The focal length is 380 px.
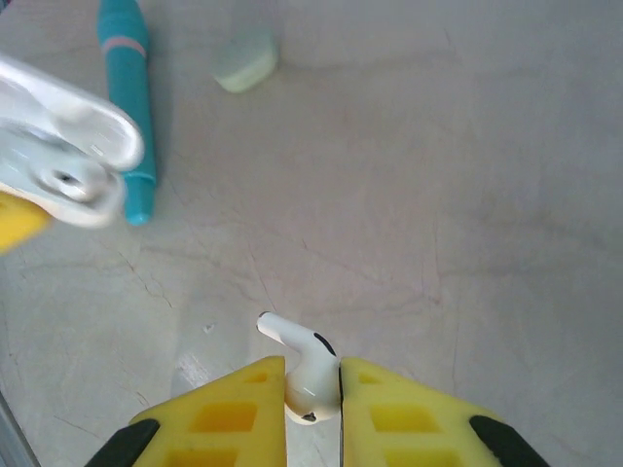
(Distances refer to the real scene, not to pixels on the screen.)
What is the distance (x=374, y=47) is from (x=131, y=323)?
0.961 ft

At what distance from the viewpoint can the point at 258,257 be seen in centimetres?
28.4

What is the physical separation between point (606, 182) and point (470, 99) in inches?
3.97

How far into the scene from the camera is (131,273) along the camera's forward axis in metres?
0.31

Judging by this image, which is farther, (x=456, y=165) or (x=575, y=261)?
(x=456, y=165)

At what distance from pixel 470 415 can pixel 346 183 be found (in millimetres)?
228

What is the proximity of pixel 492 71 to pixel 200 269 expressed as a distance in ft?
0.85

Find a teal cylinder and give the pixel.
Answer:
(131,108)

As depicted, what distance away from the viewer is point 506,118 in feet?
0.85

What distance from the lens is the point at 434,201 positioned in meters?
0.26

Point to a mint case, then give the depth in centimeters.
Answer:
[245, 58], 31.0 centimeters

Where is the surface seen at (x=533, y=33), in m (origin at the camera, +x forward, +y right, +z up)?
(0.272, 0.163, 0.145)

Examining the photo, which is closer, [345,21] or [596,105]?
[596,105]

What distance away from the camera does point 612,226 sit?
0.734 feet

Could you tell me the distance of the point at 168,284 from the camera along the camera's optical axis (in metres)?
0.30

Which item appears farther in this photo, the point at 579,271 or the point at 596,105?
the point at 596,105

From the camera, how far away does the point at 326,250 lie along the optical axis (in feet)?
0.89

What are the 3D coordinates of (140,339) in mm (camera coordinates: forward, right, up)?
(292, -128, -80)

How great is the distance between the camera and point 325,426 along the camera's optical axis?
237 mm
